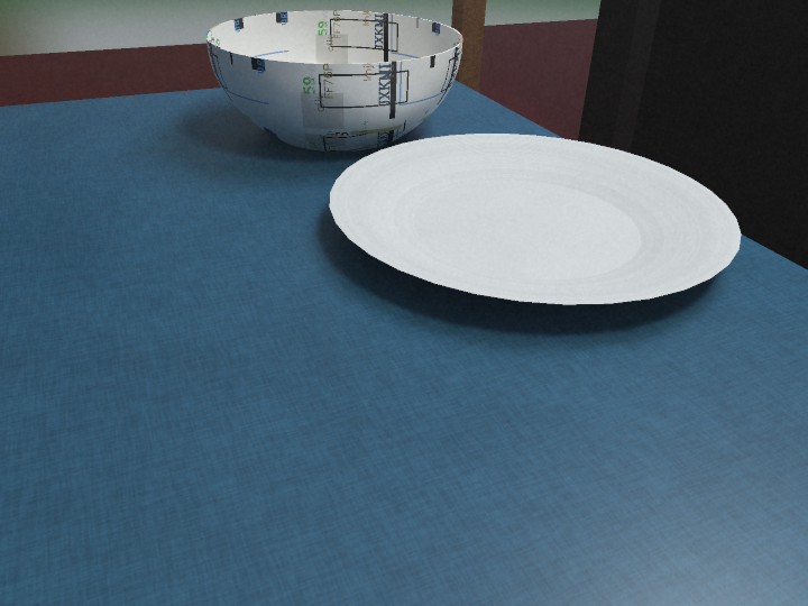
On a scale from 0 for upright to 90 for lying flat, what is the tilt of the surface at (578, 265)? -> Around 90 deg.
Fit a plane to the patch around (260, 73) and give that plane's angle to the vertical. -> Around 4 deg.
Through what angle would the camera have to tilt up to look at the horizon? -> Around 32 deg.
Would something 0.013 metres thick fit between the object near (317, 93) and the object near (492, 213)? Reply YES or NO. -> YES.
